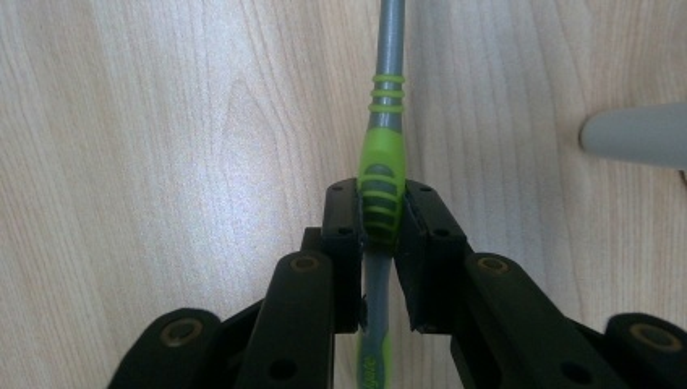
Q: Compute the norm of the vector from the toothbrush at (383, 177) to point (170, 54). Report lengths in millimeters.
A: approximately 93 millimeters
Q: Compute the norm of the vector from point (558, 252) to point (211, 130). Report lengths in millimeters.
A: approximately 146 millimeters
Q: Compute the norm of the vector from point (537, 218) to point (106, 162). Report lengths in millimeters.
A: approximately 170 millimeters
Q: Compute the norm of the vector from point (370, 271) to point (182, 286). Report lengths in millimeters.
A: approximately 87 millimeters
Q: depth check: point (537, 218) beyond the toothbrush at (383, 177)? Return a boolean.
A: true
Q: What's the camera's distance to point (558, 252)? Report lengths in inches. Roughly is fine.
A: approximately 6 inches
